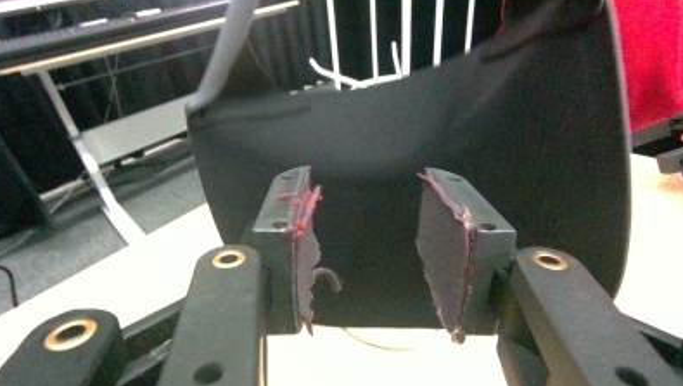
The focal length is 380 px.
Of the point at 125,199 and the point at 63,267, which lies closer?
the point at 63,267

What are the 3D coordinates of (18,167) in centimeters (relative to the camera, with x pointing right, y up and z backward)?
(-112.6, 9.0, -126.7)

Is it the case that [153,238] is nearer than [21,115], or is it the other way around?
[153,238]

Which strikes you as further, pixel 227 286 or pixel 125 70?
pixel 125 70

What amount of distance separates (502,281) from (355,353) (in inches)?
11.26

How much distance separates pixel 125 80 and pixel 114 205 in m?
0.645

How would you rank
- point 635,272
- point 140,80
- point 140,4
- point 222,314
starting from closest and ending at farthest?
point 222,314 < point 635,272 < point 140,4 < point 140,80

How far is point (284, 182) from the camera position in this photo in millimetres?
100

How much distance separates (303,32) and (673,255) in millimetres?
2521

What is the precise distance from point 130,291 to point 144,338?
0.422 meters

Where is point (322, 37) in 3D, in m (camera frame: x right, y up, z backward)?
(-0.134, 1.087, -2.598)

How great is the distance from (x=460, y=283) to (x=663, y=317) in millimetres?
370

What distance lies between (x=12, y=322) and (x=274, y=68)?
2.307m

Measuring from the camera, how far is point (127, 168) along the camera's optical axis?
79.26 inches

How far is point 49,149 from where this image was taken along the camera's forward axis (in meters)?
1.748

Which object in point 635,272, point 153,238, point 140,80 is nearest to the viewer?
point 635,272

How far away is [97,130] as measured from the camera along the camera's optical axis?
4.926 ft

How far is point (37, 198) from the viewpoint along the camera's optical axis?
4.371 ft

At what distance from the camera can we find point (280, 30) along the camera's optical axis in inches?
95.10

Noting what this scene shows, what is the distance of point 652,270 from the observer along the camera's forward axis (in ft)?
1.235

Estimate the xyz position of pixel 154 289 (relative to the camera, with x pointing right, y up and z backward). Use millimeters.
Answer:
(-211, -109, -419)

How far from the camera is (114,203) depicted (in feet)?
5.223

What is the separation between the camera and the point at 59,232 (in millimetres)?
1582
